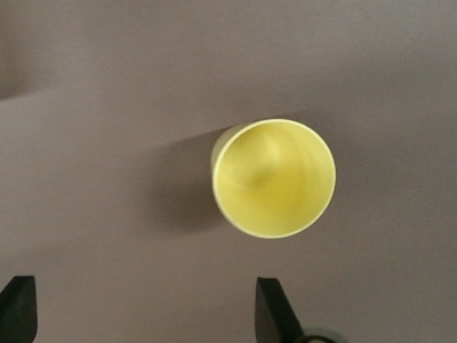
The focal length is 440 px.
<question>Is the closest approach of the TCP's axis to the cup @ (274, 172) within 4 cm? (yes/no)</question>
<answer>No.</answer>
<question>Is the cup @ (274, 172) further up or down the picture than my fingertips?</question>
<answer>Up.</answer>
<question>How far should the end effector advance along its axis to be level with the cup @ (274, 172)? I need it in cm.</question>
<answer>Approx. 19.5 cm.</answer>
